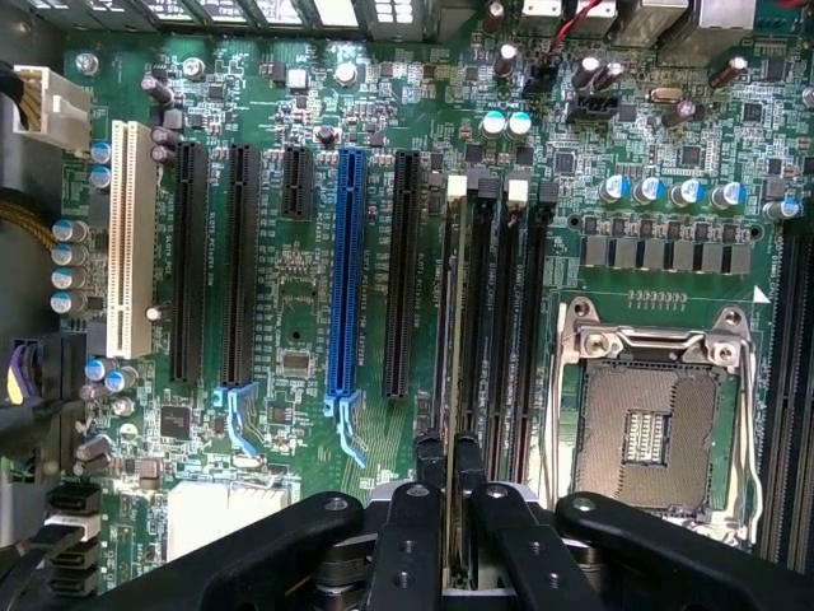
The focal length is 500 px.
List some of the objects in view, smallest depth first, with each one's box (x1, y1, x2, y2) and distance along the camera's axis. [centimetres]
- white cable connector: [13, 65, 92, 158], 17.5 cm
- green computer motherboard: [65, 13, 814, 589], 18.2 cm
- white cable connector: [45, 514, 100, 542], 19.6 cm

